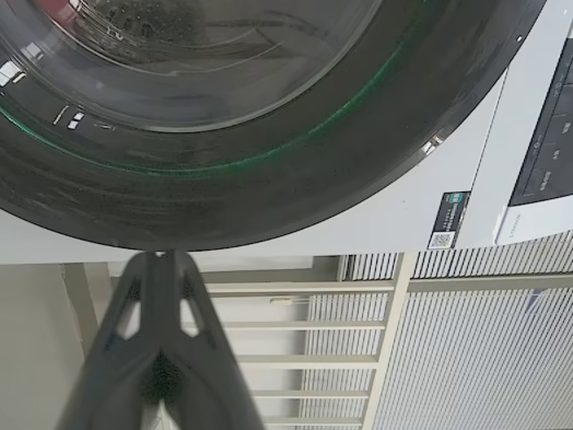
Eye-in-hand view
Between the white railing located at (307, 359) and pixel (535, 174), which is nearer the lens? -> Pixel (535, 174).
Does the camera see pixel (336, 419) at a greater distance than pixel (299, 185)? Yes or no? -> Yes.
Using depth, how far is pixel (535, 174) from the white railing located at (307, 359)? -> 1.369 meters.
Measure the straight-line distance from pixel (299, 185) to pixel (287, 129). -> 0.043 meters.
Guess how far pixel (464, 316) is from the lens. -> 1.825 meters.
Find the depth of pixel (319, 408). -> 1.937 meters.
